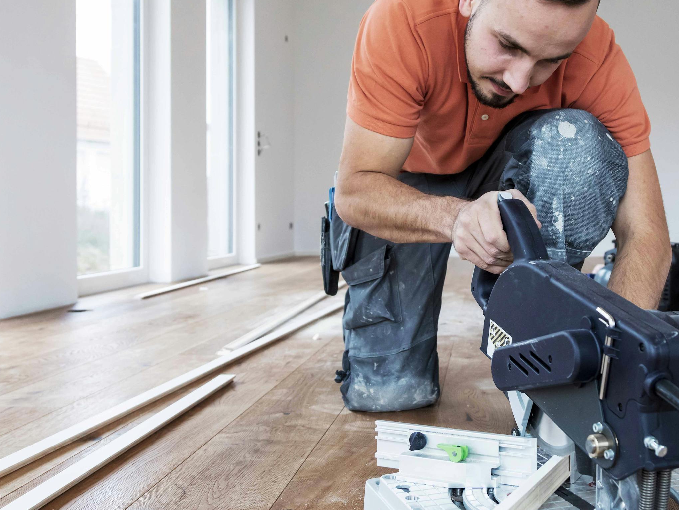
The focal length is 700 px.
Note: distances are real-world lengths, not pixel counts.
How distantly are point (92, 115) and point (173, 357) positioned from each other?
2240 mm

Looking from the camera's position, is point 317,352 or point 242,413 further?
point 317,352

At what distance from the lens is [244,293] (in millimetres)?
3997

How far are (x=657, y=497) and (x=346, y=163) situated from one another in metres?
0.83

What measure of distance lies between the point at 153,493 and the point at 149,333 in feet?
5.11

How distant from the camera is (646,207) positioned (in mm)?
1328

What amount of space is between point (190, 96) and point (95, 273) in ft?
4.66

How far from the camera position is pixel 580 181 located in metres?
1.28

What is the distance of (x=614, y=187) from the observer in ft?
4.28

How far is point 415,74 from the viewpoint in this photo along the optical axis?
1322mm

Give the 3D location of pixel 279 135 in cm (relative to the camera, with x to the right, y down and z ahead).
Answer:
(-59, -123, 726)

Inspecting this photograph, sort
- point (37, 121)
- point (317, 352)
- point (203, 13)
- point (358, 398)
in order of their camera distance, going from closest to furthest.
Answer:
point (358, 398)
point (317, 352)
point (37, 121)
point (203, 13)

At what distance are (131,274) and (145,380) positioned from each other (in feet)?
8.43

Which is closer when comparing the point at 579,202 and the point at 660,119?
the point at 579,202

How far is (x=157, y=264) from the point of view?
4.60m

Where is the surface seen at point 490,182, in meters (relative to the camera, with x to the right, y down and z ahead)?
(0.34, -0.17, 1.56)

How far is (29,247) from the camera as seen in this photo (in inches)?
125

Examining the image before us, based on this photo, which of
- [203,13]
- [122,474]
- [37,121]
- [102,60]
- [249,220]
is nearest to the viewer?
[122,474]

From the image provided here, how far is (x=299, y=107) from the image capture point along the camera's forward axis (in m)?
7.84

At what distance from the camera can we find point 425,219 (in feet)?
3.91

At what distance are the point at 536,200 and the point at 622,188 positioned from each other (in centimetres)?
18

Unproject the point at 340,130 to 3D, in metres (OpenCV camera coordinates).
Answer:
(0.03, -1.35, 7.61)

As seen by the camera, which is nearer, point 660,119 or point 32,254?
point 32,254
